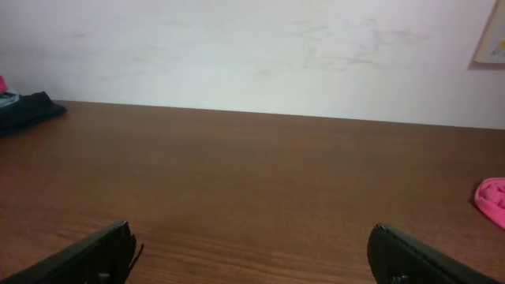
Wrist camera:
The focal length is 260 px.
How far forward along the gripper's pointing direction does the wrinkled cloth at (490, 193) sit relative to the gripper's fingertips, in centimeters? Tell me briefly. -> Approx. 22.1 centimetres.
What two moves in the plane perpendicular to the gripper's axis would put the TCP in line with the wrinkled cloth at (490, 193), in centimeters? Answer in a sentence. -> Shift 33.2 centimetres right and 14.1 centimetres down.
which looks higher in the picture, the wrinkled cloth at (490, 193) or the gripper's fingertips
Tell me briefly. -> In the picture, the wrinkled cloth at (490, 193) appears higher than the gripper's fingertips.
